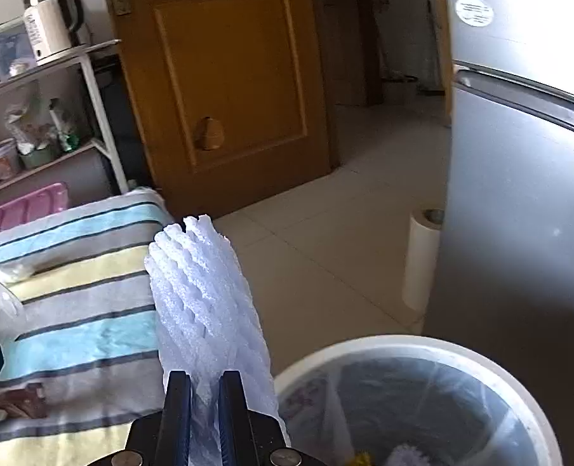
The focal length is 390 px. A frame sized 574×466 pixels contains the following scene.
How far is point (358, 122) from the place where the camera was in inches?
94.47

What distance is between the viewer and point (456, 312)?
0.68 m

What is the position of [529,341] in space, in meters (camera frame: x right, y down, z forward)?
(0.410, 0.155, 0.536)

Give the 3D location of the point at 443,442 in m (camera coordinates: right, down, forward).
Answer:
(0.158, 0.185, 0.310)

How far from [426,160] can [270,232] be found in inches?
38.72

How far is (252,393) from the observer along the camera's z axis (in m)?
0.11

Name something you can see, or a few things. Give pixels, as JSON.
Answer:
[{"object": "white bin", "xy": [540, 445]}, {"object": "white foam fruit net", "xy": [209, 299]}]

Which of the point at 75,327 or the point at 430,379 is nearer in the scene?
the point at 75,327

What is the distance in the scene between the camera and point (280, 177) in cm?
156.5

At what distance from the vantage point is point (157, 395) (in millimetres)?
218

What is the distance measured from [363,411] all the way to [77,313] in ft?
0.88

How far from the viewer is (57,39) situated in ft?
2.62

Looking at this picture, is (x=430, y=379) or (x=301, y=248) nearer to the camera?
(x=430, y=379)

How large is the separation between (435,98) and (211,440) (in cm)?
341.2

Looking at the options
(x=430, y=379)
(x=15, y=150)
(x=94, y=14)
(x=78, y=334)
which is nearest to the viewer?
(x=78, y=334)

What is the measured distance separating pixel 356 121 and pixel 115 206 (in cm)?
218.8

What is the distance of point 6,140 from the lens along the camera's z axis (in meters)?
1.12

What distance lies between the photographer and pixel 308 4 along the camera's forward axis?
4.401 feet
